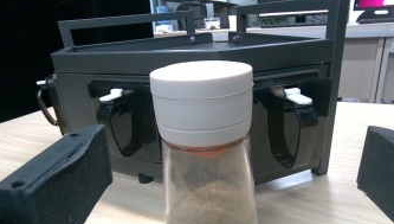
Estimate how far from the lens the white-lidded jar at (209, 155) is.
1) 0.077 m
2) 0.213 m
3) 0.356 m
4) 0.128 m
4) 0.128 m
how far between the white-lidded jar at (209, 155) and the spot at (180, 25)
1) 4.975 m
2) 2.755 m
2) 2.755 m
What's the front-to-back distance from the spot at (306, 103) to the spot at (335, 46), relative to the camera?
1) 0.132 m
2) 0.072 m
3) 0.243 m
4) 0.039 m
4) 0.039 m
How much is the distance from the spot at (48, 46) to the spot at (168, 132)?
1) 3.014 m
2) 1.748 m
2) 1.748 m
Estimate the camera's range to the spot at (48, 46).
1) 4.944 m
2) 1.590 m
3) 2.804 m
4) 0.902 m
2) 1.590 m
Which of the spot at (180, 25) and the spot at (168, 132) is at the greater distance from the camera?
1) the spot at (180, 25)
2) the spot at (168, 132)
1) the spot at (180, 25)
